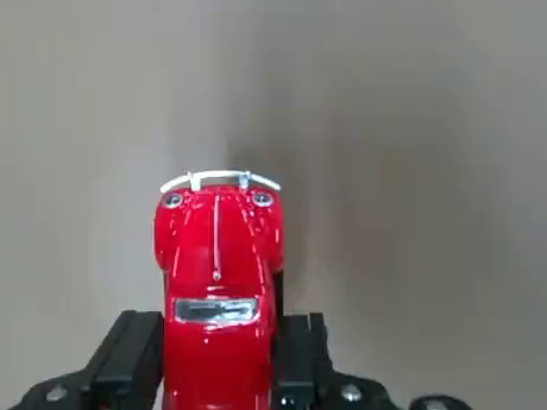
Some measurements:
The distance from the point at (5, 128) to the brown table seen at (435, 75) is 0.262 m.
A string stretched from the point at (475, 303) to the point at (337, 73) would measure 0.159 m.
Of the brown table seen at (435, 75) and the point at (238, 355), the shallower in depth is the point at (238, 355).
The z-distance from the camera to the point at (479, 82) is 0.272 m.
The distance between the lens and the point at (5, 128) is 0.272 m.
The camera is separated from the point at (475, 303) by 0.280 m.
From where the picture was taken, the point at (164, 16) is about 0.269 m away.
The point at (516, 103) lies at roughly 0.273 m from the camera.
